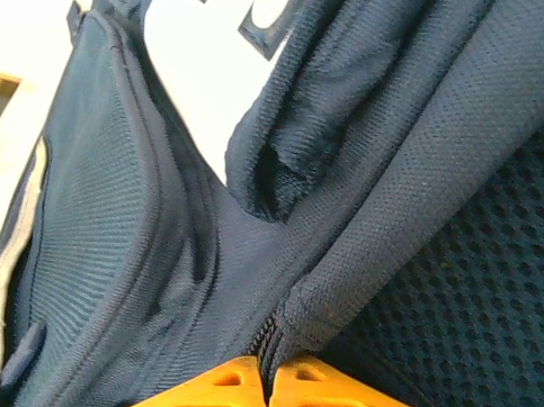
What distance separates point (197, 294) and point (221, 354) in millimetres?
20

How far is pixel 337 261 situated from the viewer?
0.083 m

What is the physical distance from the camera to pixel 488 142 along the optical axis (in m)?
0.072

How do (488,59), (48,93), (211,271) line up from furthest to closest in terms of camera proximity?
(48,93) > (211,271) > (488,59)

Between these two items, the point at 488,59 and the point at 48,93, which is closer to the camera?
the point at 488,59

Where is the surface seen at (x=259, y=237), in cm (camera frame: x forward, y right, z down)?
(10.2, -0.3, 0.8)

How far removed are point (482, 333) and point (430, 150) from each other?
0.042 m

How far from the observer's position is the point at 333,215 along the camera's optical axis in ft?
0.284

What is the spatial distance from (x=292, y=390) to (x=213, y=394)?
13 millimetres

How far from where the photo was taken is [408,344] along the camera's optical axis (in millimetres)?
99

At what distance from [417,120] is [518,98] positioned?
0.054ft

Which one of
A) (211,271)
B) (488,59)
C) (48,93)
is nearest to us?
(488,59)

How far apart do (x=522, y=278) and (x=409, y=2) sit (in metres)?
0.057

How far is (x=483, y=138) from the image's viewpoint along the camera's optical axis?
72mm

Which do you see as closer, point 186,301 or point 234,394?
point 234,394

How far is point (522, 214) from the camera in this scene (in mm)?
89

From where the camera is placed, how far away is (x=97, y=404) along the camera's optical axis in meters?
0.127

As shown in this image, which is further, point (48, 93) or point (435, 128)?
point (48, 93)

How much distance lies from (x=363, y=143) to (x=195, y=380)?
5.4 centimetres

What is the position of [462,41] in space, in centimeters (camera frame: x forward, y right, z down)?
(7.5, 3.2, -2.7)

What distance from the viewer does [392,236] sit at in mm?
79

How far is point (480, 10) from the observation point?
73mm

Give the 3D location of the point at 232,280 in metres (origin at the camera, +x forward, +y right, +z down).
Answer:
(0.106, -0.010, 0.019)
